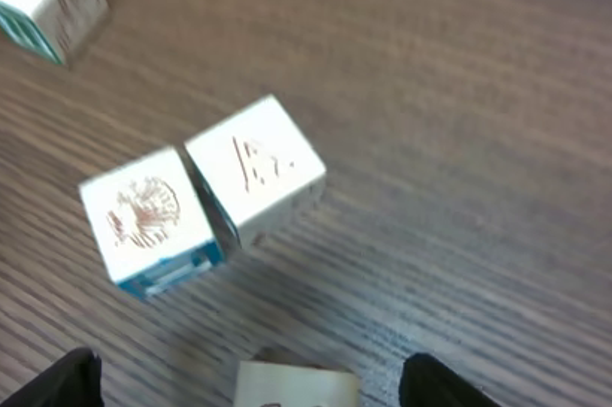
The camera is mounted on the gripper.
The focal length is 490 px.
1. What's the planar correction from the current tool axis to the pale cube near <294, 401>? A rough figure will do. Answer in a sentence.
The sideways and vertical offset from the gripper's axis to the pale cube near <294, 401> is 1 centimeter to the right and 2 centimeters down.
2. How far is the numbered block near <258, 164> from the fingertips, broken down into sideways, up-down and forward-back? A rough figure will do. Answer in a sentence.
The hand-frame displacement from the fingertips to the numbered block near <258, 164> is 0 centimeters to the left, 2 centimeters up and 6 centimeters forward.
3. I want to know how far the pale cube near <294, 401> is from the camera. A rough figure will do. Answer in a sentence.
The z-distance from the camera to the pale cube near <294, 401> is 12 centimeters.
